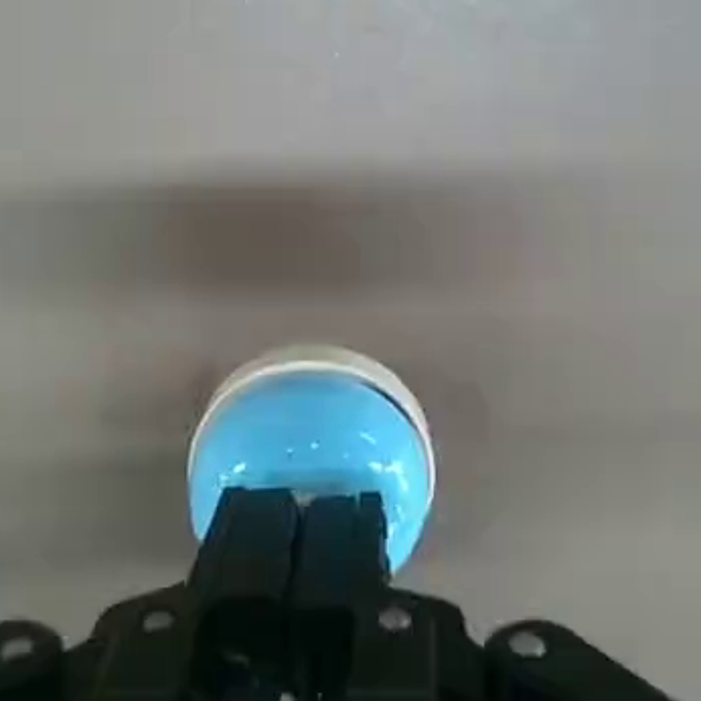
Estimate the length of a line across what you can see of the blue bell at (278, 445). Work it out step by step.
Actual size ≈ 6.1 cm
Edges: (193, 431), (437, 472)
Apparent size = √((437 − 193)² + (472 − 431)²) = 247 px
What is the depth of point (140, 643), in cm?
9.7
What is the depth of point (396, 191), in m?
0.192
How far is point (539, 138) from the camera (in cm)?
18.9
